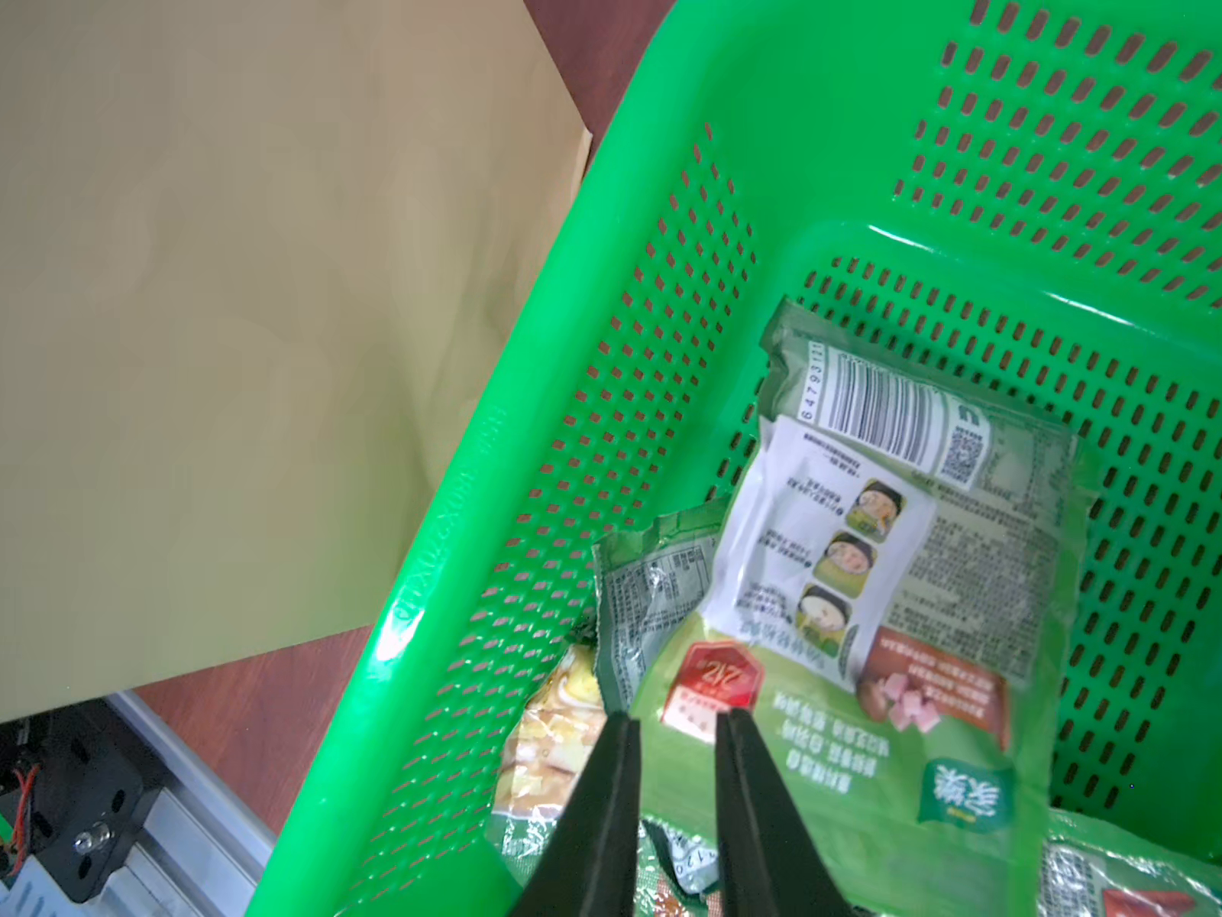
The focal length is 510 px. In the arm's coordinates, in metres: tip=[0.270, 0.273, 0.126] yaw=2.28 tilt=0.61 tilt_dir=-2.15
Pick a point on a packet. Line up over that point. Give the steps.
Packet: pixel (882, 619)
Spot straight below the gripper: (719, 677)
Gap right in the picture ≈ 0.045 m
Gap up in the picture ≈ 0.013 m
Picture right, in the arm's axes = (cos(yaw), sin(yaw)) = (cos(2.28), sin(2.28)) = (-0.651, 0.759)
Picture up, in the arm's axes = (-sin(yaw), cos(yaw)) = (-0.759, -0.651)
Move = gap right · picture right + gap up · picture up = 0.045 · (-0.651, 0.759) + 0.013 · (-0.759, -0.651) = (-0.039, 0.026) m
Target = tip + move = (0.270, 0.273) + (-0.039, 0.026) = (0.231, 0.299) m
Length of the move = √((-0.039)² + 0.026²) = 0.047 m
Already lined up (within 0.02 m)? 0.047 ≥ 0.02, so no
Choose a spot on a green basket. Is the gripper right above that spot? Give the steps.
Green basket: pixel (1111, 205)
Spot straight below the gripper: (719, 677)
Gap right in the picture ≈ 0.116 m
Gap up in the picture ≈ 0.129 m
Picture right, in the arm's axes = (cos(yaw), sin(yaw)) = (cos(2.28), sin(2.28)) = (-0.651, 0.759)
Picture up, in the arm's axes = (-sin(yaw), cos(yaw)) = (-0.759, -0.651)
Move = gap right · picture right + gap up · picture up = 0.116 · (-0.651, 0.759) + 0.129 · (-0.759, -0.651) = (-0.173, 0.004) m
Target = tip + move = (0.270, 0.273) + (-0.173, 0.004) = (0.097, 0.277) m
Length of the move = √((-0.173)² + 0.004²) = 0.173 m
Lined up (within 0.02 m)? 0.173 ≥ 0.02, so no
